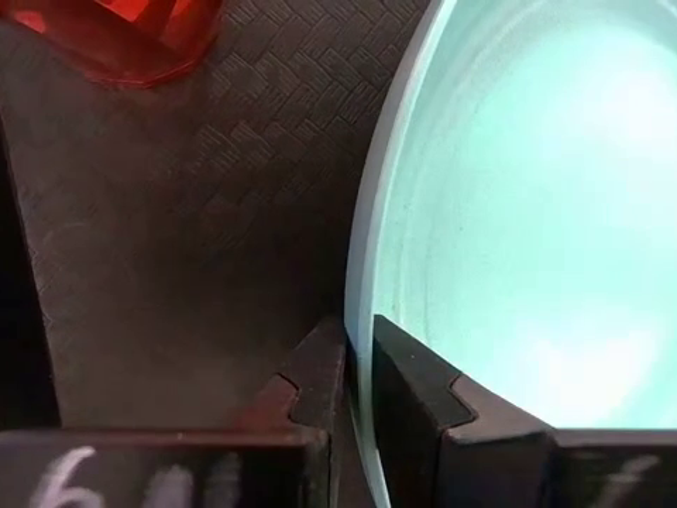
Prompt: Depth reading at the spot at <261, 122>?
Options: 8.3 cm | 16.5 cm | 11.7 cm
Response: 16.5 cm

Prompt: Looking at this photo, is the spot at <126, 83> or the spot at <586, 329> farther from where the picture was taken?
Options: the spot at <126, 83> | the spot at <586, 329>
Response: the spot at <586, 329>

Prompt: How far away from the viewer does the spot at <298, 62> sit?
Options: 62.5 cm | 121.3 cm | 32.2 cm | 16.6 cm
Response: 16.6 cm

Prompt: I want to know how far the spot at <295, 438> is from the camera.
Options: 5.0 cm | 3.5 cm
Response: 3.5 cm

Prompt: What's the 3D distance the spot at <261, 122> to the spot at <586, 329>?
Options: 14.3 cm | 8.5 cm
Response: 14.3 cm

